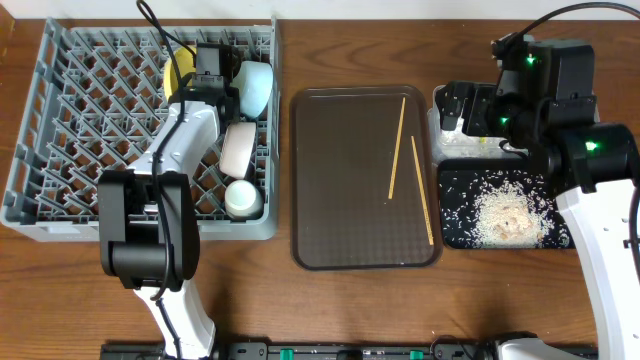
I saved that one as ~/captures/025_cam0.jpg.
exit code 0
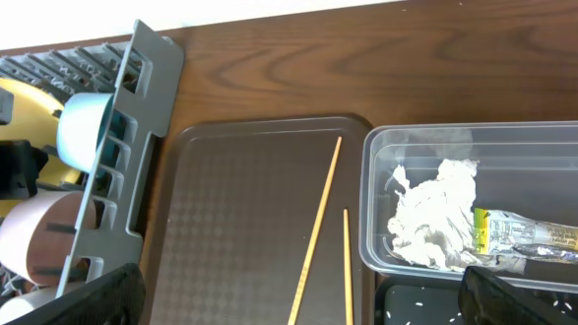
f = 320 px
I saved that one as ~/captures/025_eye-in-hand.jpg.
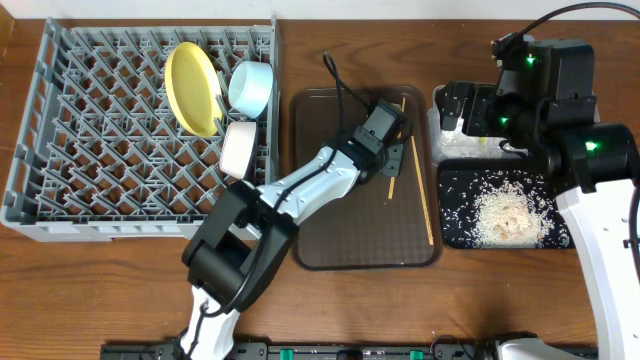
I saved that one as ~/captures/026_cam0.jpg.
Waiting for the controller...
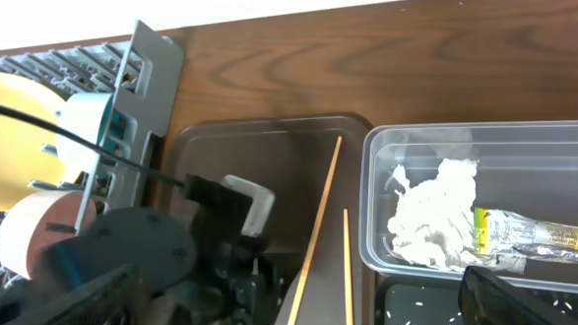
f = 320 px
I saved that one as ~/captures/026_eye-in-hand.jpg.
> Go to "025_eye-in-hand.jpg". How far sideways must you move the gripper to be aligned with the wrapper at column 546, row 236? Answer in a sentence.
Compared with the fingertips, the wrapper at column 546, row 236 sits off to the side by 234 millimetres right.
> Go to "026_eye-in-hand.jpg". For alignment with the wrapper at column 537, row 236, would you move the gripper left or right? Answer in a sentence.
To line up with the wrapper at column 537, row 236, the gripper must shift right.
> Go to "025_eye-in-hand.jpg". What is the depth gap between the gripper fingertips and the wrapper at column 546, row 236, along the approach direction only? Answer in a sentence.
Along the tool axis, the wrapper at column 546, row 236 sits beyond the tool tip by 177 millimetres.
